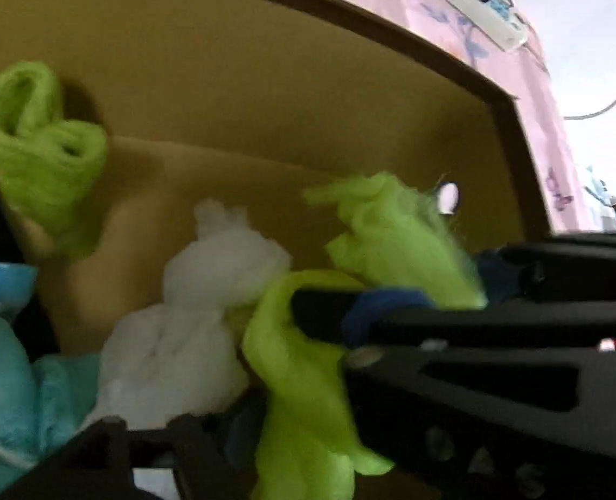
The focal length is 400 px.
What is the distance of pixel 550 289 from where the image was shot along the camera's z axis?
10.6 centimetres

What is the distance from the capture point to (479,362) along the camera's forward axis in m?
0.07

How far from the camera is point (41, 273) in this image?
145mm

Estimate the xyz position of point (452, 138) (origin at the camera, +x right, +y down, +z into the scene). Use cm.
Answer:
(7.1, -5.8, 18.7)

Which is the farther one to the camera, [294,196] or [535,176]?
[294,196]

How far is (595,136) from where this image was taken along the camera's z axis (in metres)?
0.80

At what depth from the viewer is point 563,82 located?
25.48 inches

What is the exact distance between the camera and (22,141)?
0.10 meters

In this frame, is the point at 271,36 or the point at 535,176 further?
the point at 535,176

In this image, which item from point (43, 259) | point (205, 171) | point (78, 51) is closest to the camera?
point (78, 51)

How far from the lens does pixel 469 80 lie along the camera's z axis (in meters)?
0.15

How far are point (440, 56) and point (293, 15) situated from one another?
2.34 inches

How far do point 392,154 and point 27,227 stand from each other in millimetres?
178

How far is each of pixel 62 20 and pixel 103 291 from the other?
0.11m

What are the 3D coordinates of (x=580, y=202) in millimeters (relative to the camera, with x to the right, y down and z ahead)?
(322, -67, 399)

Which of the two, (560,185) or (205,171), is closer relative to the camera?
(205,171)

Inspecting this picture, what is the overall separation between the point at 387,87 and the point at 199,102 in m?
0.08

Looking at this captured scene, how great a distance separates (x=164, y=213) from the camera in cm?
17.9

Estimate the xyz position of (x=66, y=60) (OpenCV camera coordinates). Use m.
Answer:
(-0.089, -0.072, 0.115)

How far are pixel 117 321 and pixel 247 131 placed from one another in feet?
0.33

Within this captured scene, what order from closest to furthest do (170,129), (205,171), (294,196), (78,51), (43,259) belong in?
(78,51) < (43,259) < (170,129) < (205,171) < (294,196)

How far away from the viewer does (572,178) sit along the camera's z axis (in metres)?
0.40

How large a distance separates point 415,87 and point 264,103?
0.206ft
